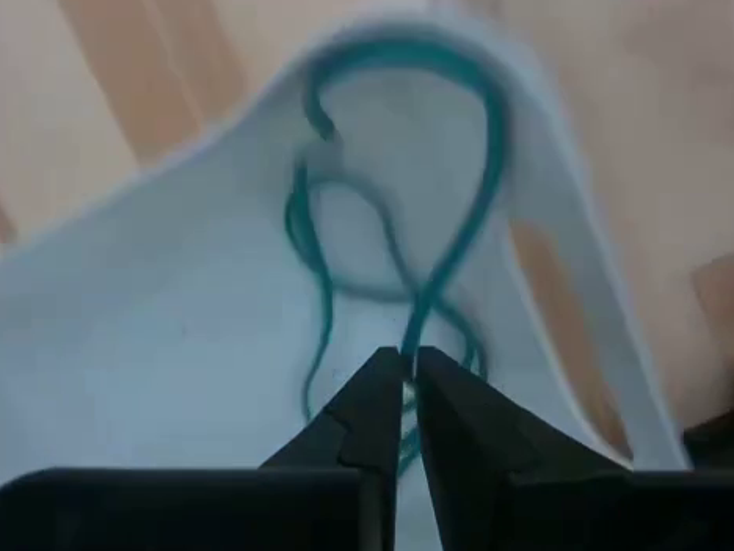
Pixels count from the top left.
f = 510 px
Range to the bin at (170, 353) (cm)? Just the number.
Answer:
15.0
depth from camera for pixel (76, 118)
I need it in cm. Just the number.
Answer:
13.3
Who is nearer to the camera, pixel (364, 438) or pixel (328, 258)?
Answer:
pixel (364, 438)
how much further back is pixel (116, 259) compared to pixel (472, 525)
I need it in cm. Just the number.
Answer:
7.2
